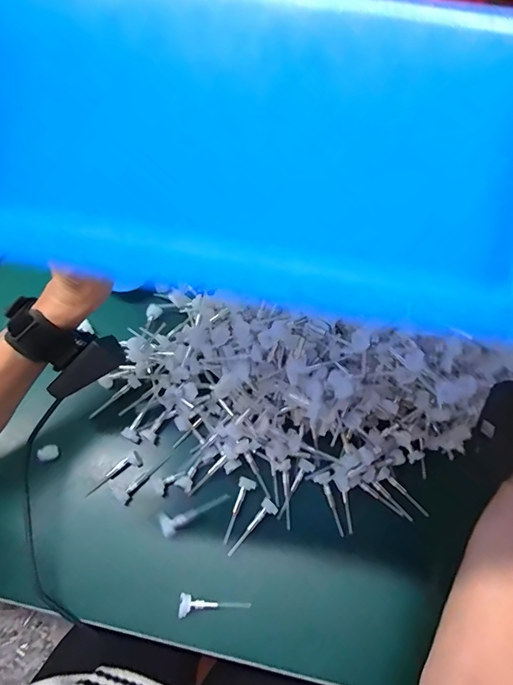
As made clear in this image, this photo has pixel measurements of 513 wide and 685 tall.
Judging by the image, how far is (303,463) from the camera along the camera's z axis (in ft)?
1.38

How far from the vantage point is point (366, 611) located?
0.37m

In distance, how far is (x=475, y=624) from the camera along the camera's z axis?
10.81 inches

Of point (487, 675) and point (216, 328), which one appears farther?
point (216, 328)

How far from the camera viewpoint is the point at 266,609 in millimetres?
377

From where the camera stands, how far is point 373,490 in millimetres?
411

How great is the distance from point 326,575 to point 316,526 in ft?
0.15

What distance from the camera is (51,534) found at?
388mm

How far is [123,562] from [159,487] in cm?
7.4

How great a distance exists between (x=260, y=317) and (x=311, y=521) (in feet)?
0.74

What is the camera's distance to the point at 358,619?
1.200 feet

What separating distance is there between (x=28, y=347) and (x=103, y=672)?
36.6cm

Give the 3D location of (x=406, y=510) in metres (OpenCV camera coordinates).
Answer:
(0.159, 0.178, 0.408)

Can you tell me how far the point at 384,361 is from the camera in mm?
382

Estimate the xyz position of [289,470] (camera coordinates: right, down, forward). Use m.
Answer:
(0.035, 0.138, 0.416)

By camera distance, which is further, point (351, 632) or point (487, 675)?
point (351, 632)

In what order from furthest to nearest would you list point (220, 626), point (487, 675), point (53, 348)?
point (220, 626) → point (53, 348) → point (487, 675)

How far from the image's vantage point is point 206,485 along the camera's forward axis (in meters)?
0.41

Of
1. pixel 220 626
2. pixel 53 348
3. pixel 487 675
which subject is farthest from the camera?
pixel 220 626

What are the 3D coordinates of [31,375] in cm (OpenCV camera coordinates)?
(-19.8, 2.9, 34.0)

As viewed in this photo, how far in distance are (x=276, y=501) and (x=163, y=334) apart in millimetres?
232

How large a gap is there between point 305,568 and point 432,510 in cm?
14.7

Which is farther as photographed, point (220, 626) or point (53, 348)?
point (220, 626)
